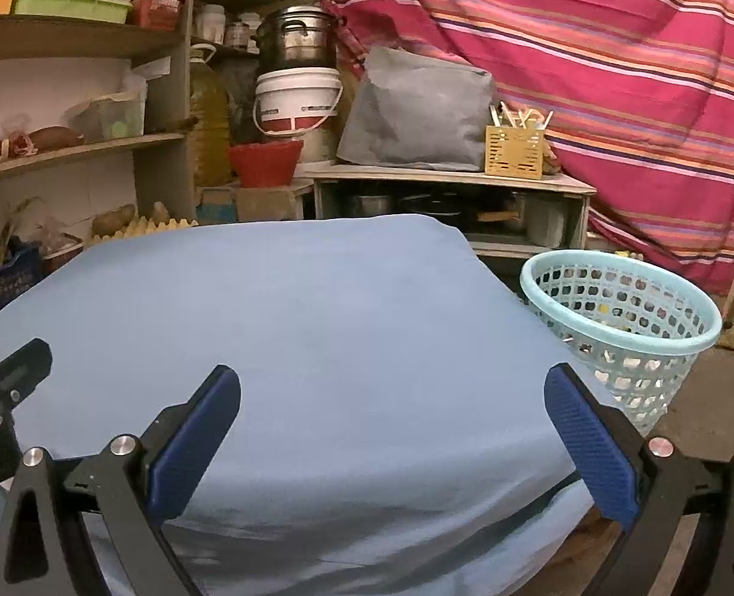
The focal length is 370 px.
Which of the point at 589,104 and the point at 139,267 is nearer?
the point at 139,267

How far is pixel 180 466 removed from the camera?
7.3cm

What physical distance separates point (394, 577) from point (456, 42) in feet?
4.523

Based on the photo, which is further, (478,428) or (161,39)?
(161,39)

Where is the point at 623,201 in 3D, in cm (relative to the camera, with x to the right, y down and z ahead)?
(90.1, -32.4, 104.9)

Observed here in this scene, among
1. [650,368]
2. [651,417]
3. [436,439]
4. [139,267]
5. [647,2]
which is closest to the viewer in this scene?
[436,439]

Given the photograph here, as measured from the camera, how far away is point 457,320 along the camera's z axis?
32.9cm

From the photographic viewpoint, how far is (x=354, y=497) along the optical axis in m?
0.185

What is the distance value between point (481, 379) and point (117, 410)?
0.269 meters

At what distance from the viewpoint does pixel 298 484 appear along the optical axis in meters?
0.184

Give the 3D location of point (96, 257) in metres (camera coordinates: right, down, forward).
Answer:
(-0.505, -0.061, 0.553)

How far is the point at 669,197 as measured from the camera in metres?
0.980

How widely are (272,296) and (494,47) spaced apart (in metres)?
1.128

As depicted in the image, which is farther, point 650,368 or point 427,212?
point 427,212

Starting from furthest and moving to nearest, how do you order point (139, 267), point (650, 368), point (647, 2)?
1. point (647, 2)
2. point (139, 267)
3. point (650, 368)

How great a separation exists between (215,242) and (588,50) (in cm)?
127.5

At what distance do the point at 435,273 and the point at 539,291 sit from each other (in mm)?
142

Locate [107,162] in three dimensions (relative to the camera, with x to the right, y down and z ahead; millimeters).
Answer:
(-804, -389, 878)

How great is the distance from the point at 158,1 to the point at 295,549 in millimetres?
1125

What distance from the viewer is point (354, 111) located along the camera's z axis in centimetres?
107.5

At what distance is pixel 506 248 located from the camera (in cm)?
95.7

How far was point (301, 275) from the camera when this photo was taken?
44.9cm

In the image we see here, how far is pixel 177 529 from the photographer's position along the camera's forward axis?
6.84 inches
